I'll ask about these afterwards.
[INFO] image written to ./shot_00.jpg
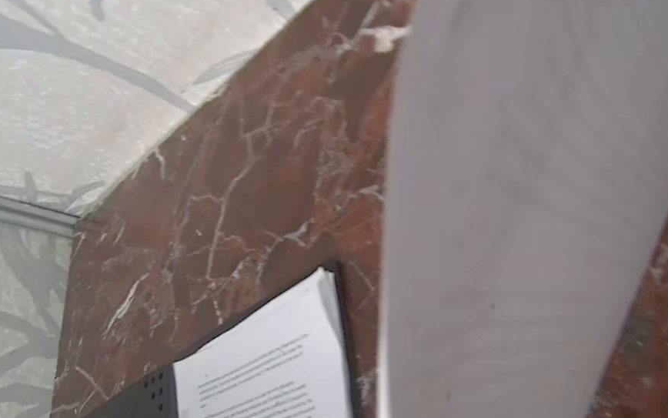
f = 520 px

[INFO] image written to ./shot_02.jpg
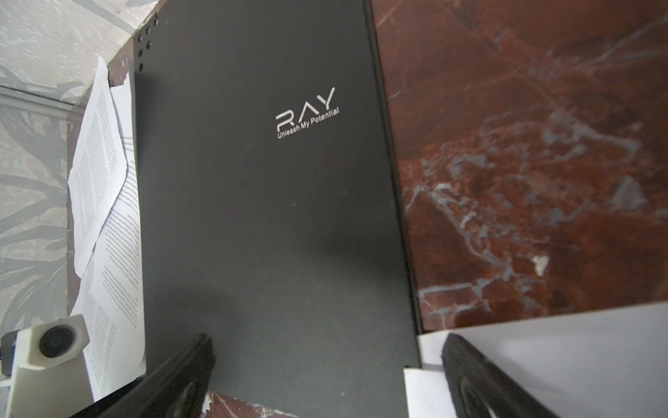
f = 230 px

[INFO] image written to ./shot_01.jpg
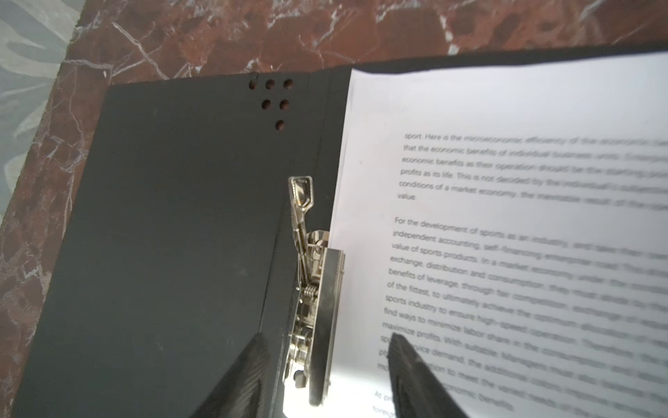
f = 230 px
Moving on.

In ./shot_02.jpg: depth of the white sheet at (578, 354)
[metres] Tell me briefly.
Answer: I'd estimate 0.076 m.
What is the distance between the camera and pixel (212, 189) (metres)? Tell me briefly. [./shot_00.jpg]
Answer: 0.571 m, roughly.
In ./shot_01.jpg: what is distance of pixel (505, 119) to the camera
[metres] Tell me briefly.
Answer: I'd say 0.119 m.
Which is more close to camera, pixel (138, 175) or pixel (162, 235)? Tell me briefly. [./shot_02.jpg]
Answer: It's pixel (162, 235).
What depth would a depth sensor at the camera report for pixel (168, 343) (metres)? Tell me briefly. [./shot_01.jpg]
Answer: I'd say 0.171 m.
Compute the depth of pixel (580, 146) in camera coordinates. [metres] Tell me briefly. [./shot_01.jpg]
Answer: I'd estimate 0.109 m.
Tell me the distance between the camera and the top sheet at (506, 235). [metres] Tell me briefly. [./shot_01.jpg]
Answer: Approximately 0.114 m.
